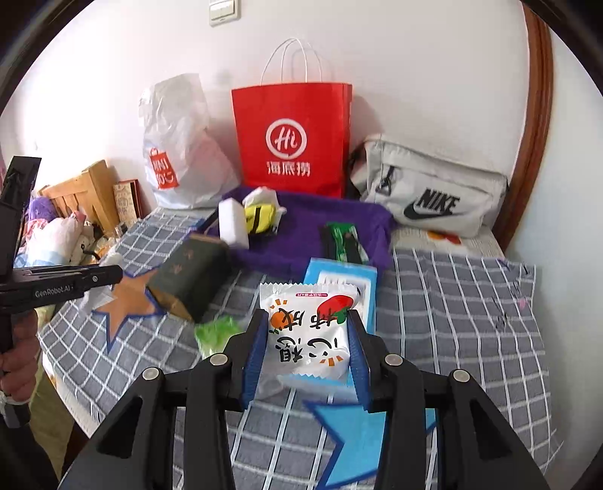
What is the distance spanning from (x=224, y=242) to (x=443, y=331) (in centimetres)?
34.0

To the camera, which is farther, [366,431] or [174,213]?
[174,213]

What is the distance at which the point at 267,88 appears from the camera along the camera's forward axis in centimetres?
35.5

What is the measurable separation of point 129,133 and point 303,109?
0.689m

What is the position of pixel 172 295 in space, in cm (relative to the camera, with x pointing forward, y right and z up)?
(25.3, -16.7, -4.8)

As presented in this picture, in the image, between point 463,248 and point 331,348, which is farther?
point 463,248

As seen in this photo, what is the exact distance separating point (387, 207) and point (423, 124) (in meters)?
0.237

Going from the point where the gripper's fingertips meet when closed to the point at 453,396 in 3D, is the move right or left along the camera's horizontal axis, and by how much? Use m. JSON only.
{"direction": "right", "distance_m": 0.045}

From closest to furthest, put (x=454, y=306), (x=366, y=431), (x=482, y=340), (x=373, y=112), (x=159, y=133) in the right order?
(x=366, y=431) → (x=482, y=340) → (x=454, y=306) → (x=159, y=133) → (x=373, y=112)

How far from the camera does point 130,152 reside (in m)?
0.621

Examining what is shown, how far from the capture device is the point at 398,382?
0.201 ft

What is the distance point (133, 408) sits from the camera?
0.044 m

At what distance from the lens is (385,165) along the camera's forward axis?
1.378ft

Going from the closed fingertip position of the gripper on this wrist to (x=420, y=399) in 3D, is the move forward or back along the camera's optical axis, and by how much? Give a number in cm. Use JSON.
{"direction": "back", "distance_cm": 7.7}

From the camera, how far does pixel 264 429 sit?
191 millimetres

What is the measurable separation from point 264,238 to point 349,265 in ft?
0.608

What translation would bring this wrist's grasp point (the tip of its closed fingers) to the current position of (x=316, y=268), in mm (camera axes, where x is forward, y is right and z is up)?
(163, 12, 22)

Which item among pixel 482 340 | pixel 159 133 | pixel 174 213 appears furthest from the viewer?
pixel 174 213

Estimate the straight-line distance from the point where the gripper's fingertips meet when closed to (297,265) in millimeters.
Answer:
201

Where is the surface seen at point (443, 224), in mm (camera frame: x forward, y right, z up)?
(422, 287, 68)

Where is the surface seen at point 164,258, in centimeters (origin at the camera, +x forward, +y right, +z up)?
(39.4, -27.7, -0.3)

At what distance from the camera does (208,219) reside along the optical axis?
0.430 metres

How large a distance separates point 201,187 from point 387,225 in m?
0.398

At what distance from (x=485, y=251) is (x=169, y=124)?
724 mm

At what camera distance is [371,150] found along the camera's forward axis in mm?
417

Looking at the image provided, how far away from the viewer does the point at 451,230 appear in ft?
1.402

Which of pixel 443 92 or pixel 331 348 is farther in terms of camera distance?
pixel 443 92
